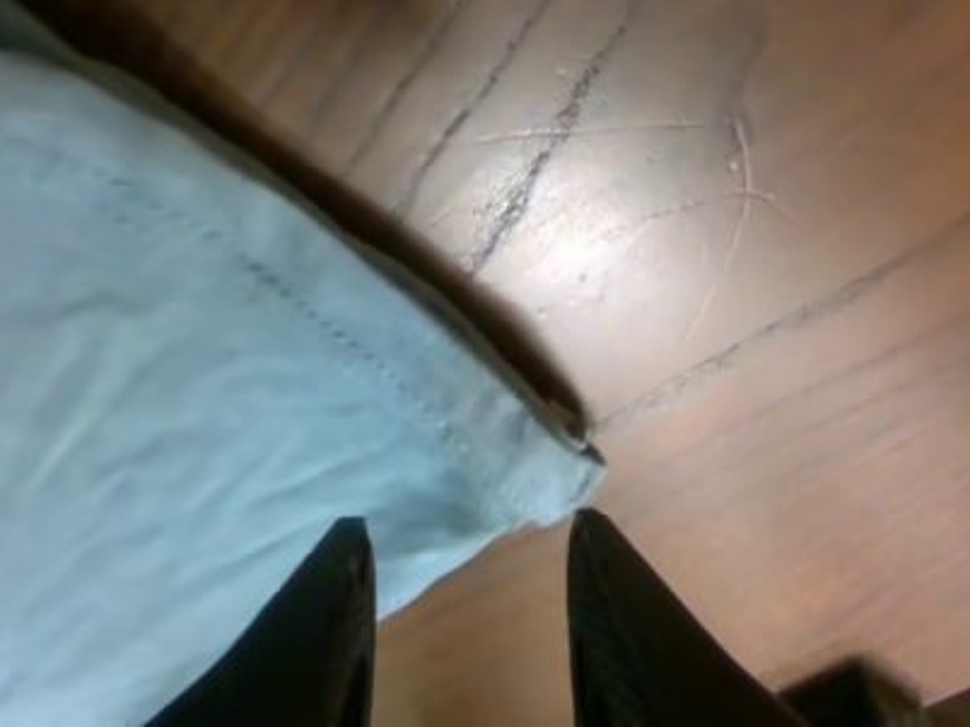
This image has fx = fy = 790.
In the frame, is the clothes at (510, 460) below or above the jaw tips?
Above

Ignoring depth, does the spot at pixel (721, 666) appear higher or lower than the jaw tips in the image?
Lower

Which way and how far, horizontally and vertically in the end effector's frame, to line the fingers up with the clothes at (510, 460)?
Right: 0.8 cm, then down: 2.3 cm

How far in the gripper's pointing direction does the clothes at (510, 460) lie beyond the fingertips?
5.3 cm

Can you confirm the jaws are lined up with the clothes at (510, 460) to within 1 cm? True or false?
False

